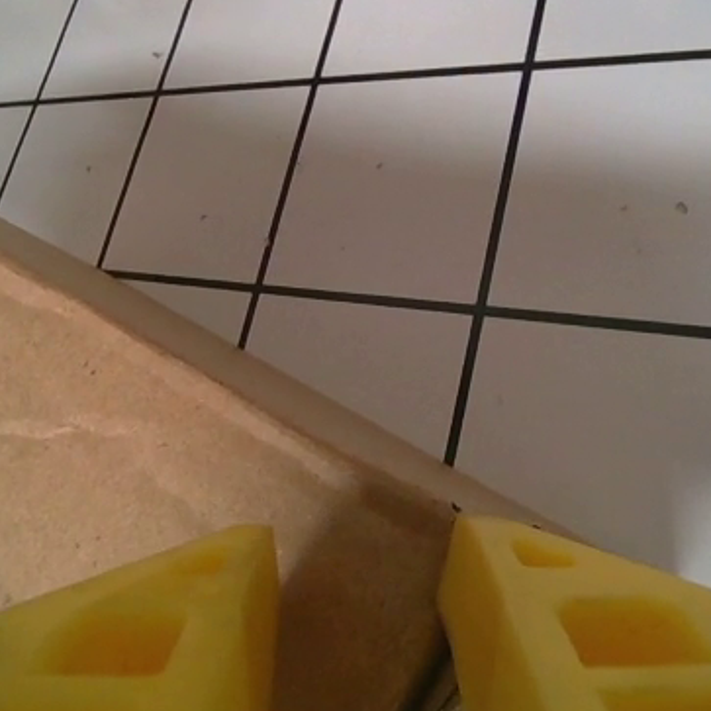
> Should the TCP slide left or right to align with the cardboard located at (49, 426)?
left
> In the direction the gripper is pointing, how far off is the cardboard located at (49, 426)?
4.1cm
